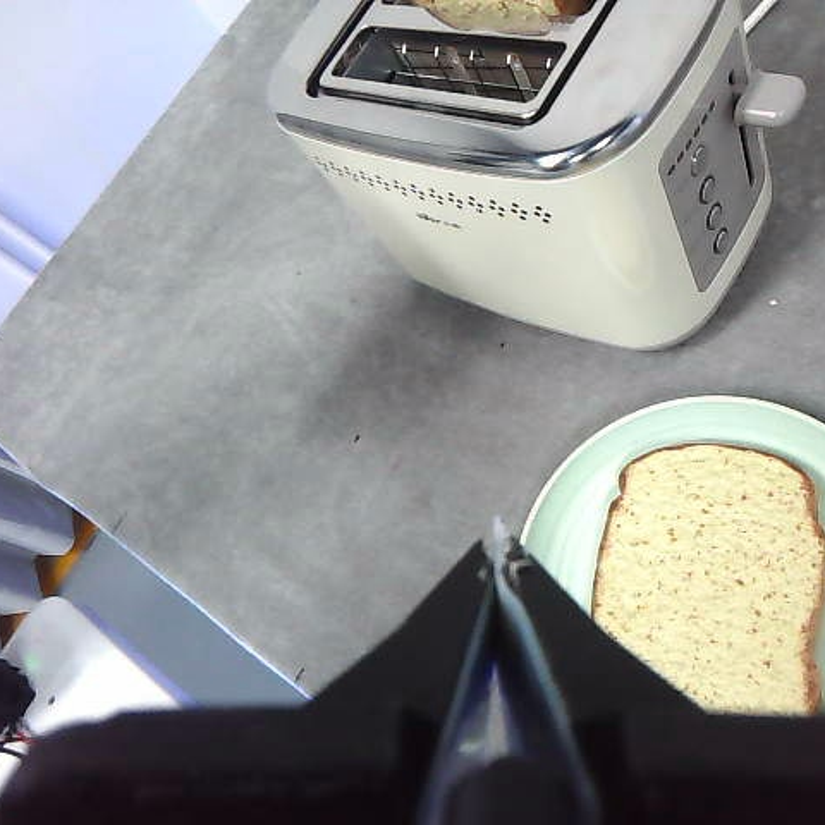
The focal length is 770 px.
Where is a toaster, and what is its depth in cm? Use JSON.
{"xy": [566, 179], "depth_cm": 34.4}
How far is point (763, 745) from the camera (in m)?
0.06
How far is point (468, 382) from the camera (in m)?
0.53
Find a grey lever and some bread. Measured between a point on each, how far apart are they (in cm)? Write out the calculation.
Grey lever: pixel (772, 98), depth ≈ 37.2 cm
Bread: pixel (712, 550), depth ≈ 39.4 cm
Offset across the image ≈ 22.2 cm
Depth offset = 39.4 − 37.2 = 2.2 cm
Distance = √(offset across the image² + depth offset²) = √(22.2² + 2.2²) = 22.3 cm
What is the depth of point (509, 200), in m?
0.38
